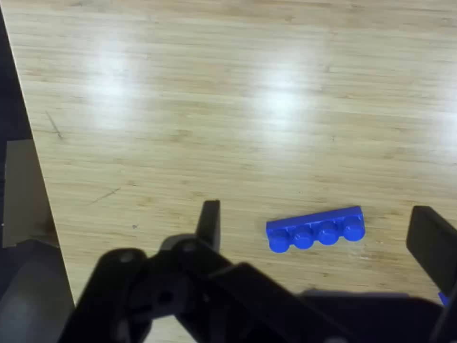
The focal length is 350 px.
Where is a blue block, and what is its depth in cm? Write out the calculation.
Pixel: (314, 227)
Edges: (267, 239), (364, 222)
Apparent span = sqrt((364 - 267)^2 + (239 - 222)^2) = 98 px
Actual span: about 12.4 cm
Depth = focal length * actual span / apparent span = 350 * 12.4 / 98 = 44.3 cm
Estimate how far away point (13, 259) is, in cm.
178.5
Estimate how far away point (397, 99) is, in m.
0.390
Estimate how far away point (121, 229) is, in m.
0.513
